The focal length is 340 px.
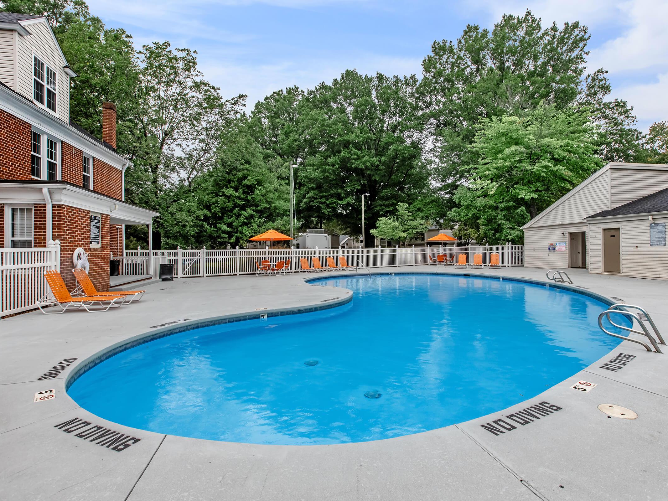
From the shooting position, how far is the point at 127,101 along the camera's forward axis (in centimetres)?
1887

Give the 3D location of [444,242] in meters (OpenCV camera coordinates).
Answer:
(11.66, -0.88, 35.83)

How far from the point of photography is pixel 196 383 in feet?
14.3

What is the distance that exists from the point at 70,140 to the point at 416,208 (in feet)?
76.0

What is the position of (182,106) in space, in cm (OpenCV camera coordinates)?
(-962, -919, 2241)

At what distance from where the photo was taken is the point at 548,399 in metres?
2.88

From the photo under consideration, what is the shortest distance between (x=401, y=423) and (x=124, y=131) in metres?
19.6

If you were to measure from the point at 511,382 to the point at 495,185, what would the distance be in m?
18.6

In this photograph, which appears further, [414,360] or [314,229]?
[314,229]

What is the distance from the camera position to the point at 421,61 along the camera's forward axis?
3240 centimetres

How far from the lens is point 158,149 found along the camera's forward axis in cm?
1962

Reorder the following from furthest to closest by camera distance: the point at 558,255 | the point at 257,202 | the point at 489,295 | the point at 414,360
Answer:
1. the point at 257,202
2. the point at 558,255
3. the point at 489,295
4. the point at 414,360

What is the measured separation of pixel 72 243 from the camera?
8572 mm

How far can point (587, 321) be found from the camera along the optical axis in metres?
7.07

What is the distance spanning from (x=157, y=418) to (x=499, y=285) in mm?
12498

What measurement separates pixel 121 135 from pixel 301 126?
17.4m

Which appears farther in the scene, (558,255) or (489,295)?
(558,255)

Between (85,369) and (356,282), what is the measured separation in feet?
37.2

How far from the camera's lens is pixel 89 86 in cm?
1774

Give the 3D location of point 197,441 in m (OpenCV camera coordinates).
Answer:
(-0.92, 1.29, 2.36)

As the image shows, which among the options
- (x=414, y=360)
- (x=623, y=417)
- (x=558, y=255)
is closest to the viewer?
(x=623, y=417)

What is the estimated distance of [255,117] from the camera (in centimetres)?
3422

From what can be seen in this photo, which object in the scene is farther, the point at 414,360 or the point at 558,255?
the point at 558,255
